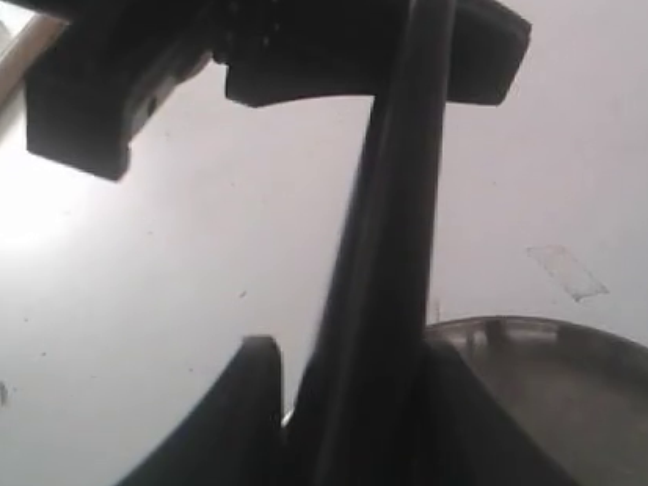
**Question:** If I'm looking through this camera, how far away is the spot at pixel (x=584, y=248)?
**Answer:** 48.5 cm

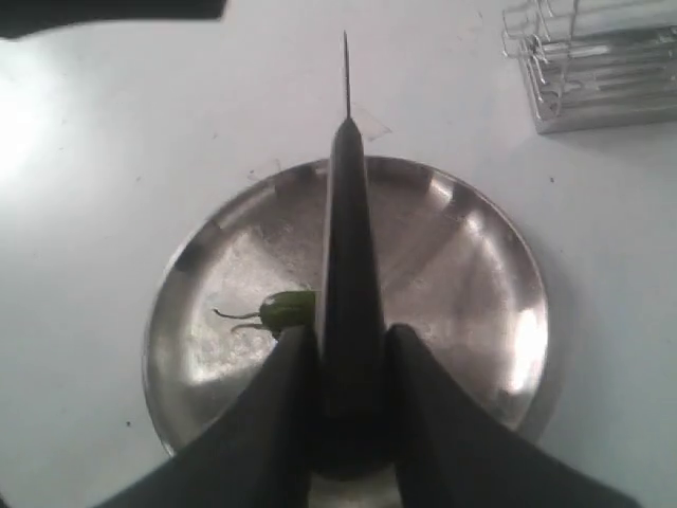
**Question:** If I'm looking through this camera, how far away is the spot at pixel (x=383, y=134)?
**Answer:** 45.7 cm

